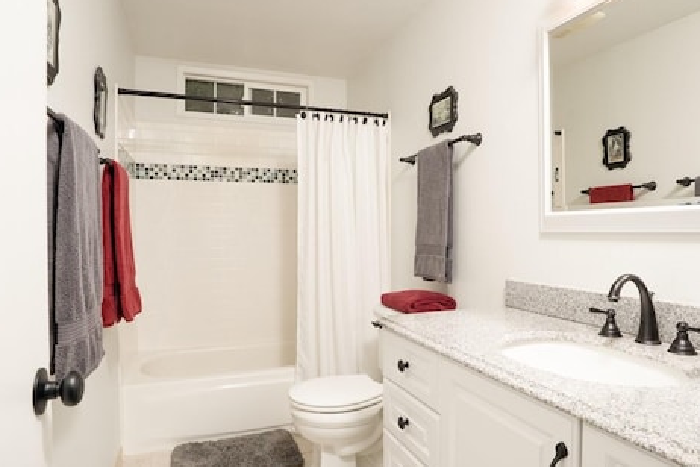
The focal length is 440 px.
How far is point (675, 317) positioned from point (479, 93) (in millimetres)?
1203

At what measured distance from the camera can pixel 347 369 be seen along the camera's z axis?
249cm

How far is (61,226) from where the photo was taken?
1.17m

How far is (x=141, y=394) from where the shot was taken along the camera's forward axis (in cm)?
240

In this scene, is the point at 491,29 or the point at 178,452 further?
the point at 178,452

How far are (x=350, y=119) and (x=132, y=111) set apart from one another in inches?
58.9

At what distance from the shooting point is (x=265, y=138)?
3.34m

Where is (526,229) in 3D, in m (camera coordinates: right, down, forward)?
(0.69, -0.01, 1.67)

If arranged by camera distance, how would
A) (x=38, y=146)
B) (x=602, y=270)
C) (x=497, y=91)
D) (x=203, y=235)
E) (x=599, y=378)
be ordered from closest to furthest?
(x=38, y=146), (x=599, y=378), (x=602, y=270), (x=497, y=91), (x=203, y=235)

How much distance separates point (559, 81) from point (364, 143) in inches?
47.6

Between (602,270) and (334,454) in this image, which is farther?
(334,454)

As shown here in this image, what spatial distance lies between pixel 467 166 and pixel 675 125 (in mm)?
919

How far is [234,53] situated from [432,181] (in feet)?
5.80

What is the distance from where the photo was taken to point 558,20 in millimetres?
1517

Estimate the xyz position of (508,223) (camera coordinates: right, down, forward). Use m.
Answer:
(0.65, -0.04, 1.77)

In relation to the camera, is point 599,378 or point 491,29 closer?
point 599,378

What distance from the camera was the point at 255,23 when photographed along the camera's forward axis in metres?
2.59

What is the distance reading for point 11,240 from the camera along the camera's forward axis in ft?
2.06

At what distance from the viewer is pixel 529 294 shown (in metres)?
1.62

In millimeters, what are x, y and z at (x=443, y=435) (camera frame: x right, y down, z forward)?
(253, 546, 1167)

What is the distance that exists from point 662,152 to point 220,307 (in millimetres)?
2837

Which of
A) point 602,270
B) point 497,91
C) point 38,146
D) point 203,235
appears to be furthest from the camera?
point 203,235

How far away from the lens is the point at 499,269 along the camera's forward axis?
1.82m
